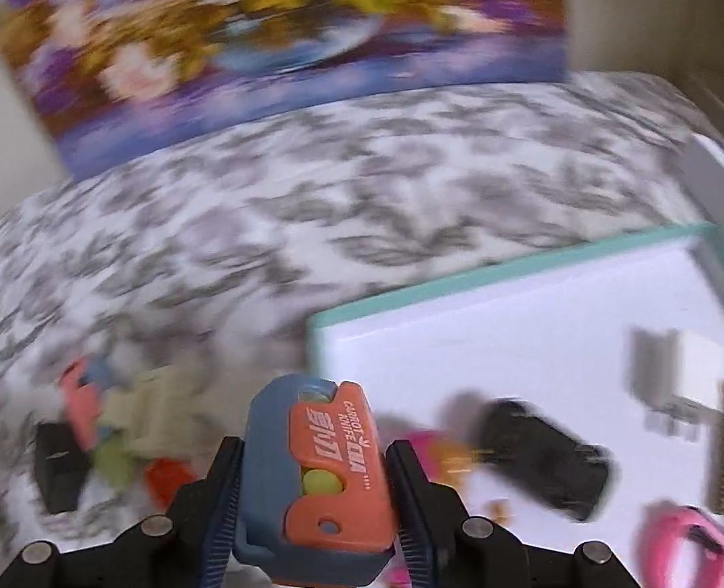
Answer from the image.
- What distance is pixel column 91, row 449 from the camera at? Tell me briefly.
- Pixel column 91, row 449 is at a depth of 8.1 inches.
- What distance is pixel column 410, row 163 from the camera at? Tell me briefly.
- Pixel column 410, row 163 is at a depth of 12.5 inches.
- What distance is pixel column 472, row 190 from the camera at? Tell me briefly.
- Pixel column 472, row 190 is at a depth of 11.6 inches.
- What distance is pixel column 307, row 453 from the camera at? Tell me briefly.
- Pixel column 307, row 453 is at a depth of 3.8 inches.
